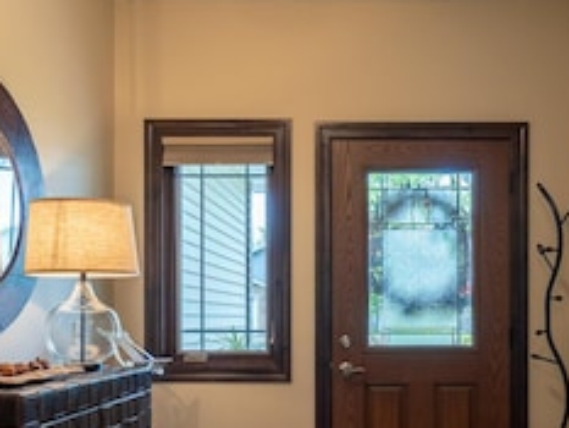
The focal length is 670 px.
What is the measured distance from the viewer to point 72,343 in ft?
8.61

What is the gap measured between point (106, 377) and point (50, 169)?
44.6 inches

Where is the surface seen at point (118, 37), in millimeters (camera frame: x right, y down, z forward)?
(-847, -893, 3899)

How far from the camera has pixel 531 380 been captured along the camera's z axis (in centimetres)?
329

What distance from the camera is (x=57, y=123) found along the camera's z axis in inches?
125

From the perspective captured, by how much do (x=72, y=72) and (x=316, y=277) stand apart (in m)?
1.48

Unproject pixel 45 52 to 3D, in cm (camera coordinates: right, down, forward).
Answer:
(-98, -64, 311)

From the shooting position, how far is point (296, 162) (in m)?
3.63

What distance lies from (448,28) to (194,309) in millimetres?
2019

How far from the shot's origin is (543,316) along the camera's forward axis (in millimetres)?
3313

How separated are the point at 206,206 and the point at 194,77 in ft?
2.25

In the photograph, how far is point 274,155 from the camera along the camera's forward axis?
365 centimetres

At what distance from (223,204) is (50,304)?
3.50 ft

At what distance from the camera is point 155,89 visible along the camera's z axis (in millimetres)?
3825

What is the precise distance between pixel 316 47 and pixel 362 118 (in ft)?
1.49

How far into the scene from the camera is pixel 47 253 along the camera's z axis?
8.29 feet

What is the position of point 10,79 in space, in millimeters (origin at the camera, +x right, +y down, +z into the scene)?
(-1019, -481, 2832)

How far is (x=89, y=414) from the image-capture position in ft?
7.06
